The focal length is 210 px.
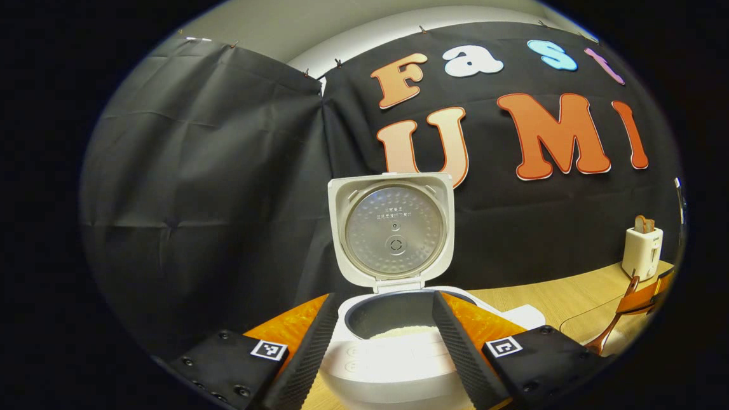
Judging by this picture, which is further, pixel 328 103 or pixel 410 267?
pixel 328 103

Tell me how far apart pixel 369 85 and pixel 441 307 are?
97.7 centimetres

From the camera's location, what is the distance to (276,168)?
0.707 metres

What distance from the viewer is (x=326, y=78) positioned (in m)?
1.032

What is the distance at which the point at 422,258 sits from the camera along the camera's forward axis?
38.2cm

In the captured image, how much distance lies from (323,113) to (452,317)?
1118 millimetres

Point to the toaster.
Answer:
[643, 247]

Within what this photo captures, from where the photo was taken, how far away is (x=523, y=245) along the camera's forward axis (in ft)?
1.538

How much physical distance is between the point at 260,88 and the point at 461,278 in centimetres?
122.3

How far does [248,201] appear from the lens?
0.599 meters

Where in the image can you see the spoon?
(597,345)

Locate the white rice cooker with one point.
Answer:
(387, 365)

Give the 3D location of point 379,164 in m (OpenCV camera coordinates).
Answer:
(0.058, -0.181, 0.779)

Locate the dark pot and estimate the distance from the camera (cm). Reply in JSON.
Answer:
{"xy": [406, 327], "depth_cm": 33.1}

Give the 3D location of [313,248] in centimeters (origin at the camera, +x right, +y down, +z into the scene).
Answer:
(-19.8, 19.0, 74.8)

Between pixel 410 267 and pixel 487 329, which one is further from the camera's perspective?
pixel 410 267

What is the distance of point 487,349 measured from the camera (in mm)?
54

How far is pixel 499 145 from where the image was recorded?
1.547ft

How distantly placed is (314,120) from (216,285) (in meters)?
0.911

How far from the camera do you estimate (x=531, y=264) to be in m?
0.460
